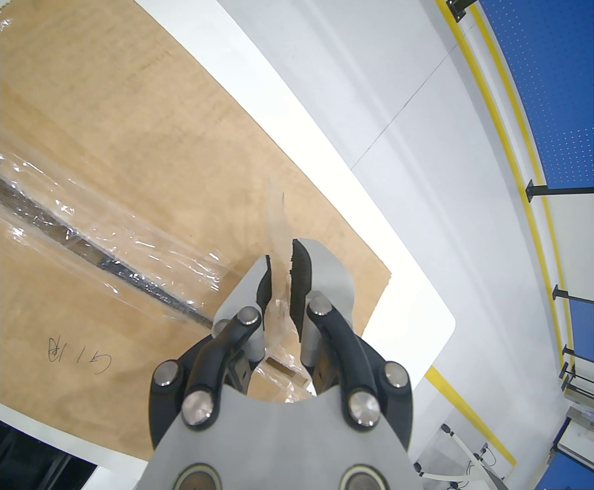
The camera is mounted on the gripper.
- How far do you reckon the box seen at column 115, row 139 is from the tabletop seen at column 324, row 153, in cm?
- Approx. 29.1 centimeters
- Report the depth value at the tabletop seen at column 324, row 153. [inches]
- Approx. 14.0 inches
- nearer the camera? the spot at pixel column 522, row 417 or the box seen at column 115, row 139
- The box seen at column 115, row 139
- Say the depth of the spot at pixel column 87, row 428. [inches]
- Approx. 5.4 inches
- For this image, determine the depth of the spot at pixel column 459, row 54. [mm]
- Approx. 1280 millimeters
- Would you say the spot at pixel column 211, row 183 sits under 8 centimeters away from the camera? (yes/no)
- No
